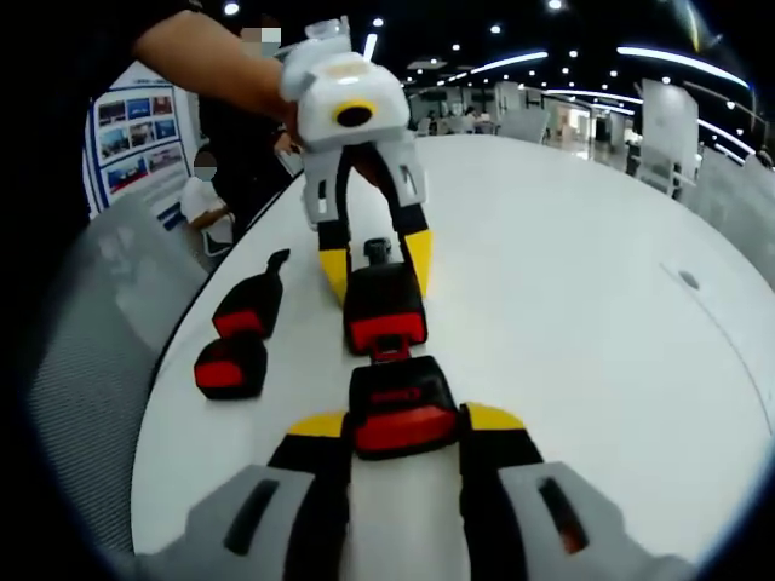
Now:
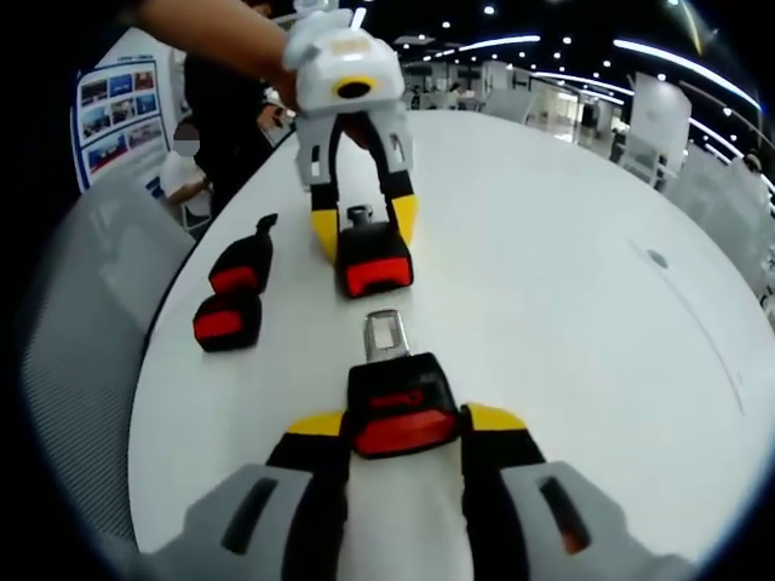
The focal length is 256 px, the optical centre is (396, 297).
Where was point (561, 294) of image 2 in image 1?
[591, 335]
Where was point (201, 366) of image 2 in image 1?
[204, 411]
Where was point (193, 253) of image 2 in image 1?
[204, 287]
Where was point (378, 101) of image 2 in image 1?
[382, 129]
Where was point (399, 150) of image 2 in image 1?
[410, 182]
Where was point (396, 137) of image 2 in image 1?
[406, 168]
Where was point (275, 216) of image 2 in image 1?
[287, 251]
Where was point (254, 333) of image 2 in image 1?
[258, 385]
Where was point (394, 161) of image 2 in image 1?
[405, 194]
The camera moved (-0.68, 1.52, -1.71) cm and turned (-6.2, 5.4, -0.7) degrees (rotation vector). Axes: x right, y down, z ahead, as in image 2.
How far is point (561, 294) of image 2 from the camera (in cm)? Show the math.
Same point in image 1: (591, 335)
Lens distortion: too large to triangulate
Depth by eye: about 17.5 cm
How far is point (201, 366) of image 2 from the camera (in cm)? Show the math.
Same point in image 1: (204, 411)
Lens distortion: too large to triangulate
Depth by eye: about 14.7 cm
